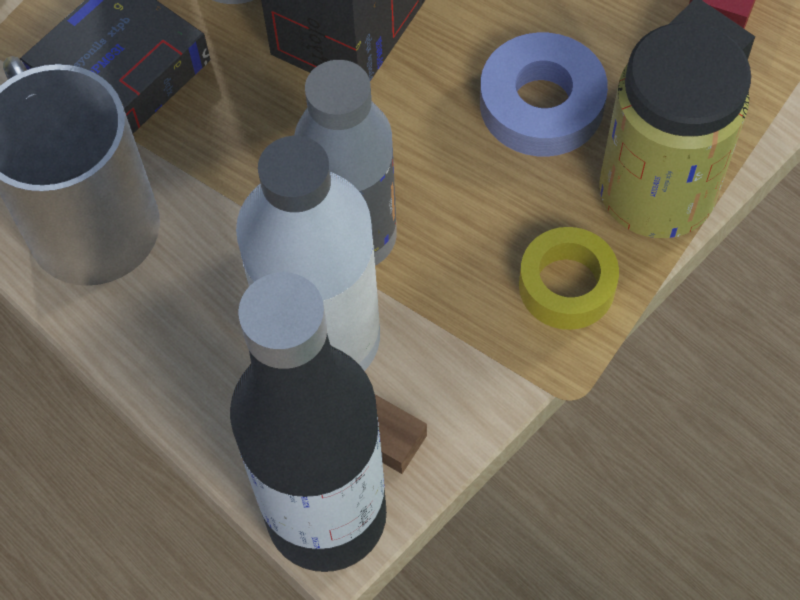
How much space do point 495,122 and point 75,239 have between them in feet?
0.774

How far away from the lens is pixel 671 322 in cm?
177.2

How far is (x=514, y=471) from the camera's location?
1.692m

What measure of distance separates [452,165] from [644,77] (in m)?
0.148

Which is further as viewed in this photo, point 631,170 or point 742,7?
point 742,7

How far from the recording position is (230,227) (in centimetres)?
78.6

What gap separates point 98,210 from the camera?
71.2cm

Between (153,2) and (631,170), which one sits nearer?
(631,170)

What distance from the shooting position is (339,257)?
63.4 centimetres

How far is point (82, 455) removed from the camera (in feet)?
5.620

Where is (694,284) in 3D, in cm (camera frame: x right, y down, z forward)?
(36.6, -1.9, 179.4)

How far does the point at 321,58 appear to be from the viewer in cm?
80.8

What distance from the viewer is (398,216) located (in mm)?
786

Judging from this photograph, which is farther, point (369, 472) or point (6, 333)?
point (6, 333)

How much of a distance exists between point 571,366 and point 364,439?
0.195 metres

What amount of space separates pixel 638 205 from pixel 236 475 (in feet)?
0.814

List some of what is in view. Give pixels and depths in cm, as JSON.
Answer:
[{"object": "jar", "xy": [674, 129], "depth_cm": 68.1}]

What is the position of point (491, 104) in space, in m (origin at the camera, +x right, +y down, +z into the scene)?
(0.050, -0.108, 0.794)
